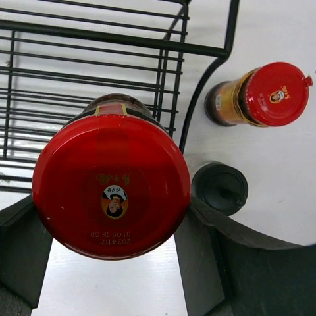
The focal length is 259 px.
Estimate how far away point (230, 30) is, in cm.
14.4
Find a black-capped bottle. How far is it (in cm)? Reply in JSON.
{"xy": [220, 189], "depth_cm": 29.7}
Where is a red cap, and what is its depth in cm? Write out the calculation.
Location: (112, 164)
Edges: (51, 235), (169, 137)
Size in pixels = sqrt((169 - 51)**2 + (235 - 137)**2) = 153 px
True size ~ 6.5 cm
Depth = focal length * true size / size in pixels = 259 * 6.5 / 153 = 11.0 cm
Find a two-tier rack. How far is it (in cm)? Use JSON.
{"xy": [40, 66], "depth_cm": 37.5}
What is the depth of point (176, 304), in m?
0.430
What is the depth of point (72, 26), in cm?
37.2
